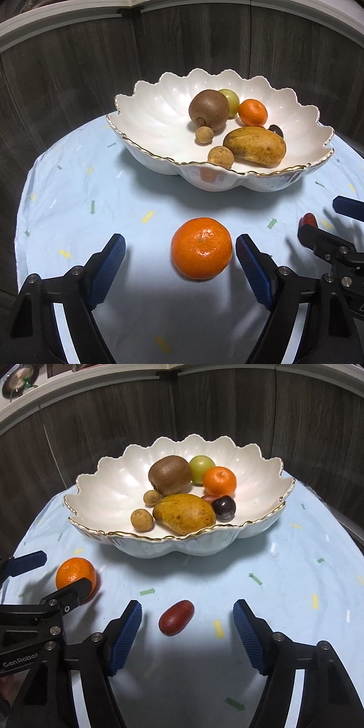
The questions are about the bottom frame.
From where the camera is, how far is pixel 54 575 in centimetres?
17.6

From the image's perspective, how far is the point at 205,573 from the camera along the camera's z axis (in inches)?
6.46

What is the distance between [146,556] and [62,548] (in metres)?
0.15

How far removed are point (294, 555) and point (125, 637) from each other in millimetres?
182

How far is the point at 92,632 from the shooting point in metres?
0.13

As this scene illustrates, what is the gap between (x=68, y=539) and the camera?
219mm

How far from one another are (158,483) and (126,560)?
0.11 metres

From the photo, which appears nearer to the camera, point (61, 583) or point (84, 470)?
point (61, 583)

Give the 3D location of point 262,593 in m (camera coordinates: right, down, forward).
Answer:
(0.073, 0.043, 0.141)

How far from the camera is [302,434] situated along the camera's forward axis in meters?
0.26

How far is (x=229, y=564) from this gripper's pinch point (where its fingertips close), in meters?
0.07

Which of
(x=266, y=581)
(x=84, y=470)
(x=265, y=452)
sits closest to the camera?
(x=266, y=581)

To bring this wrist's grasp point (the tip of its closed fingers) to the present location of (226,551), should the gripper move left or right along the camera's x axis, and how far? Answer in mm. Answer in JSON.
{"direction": "right", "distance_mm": 42}

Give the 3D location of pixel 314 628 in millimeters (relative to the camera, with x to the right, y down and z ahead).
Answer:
(118, 71, 107)

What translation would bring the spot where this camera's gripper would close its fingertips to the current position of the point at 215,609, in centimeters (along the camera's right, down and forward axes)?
(2.3, 0.8, 1.1)

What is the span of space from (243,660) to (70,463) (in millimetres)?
583

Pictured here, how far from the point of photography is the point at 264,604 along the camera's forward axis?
133 millimetres

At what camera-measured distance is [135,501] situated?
10.00 inches

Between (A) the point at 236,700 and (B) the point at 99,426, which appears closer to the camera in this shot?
(A) the point at 236,700

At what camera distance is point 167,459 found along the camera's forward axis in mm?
220

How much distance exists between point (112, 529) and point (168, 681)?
16.8 cm

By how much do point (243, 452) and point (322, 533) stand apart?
0.18m

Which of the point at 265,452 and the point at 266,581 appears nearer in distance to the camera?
the point at 266,581

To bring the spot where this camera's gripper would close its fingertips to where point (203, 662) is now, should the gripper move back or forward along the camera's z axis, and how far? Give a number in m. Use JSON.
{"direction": "back", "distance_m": 0.018}

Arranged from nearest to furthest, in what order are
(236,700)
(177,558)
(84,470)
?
(236,700), (177,558), (84,470)

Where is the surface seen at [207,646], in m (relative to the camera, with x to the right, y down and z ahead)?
(0.019, 0.077, 0.116)

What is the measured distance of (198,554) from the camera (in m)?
0.14
